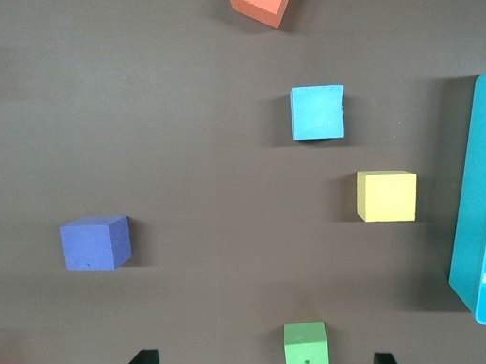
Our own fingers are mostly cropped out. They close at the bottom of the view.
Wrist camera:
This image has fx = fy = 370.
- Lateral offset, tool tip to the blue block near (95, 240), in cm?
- 23.9 centimetres left
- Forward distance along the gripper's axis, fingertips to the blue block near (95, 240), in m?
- 0.304 metres
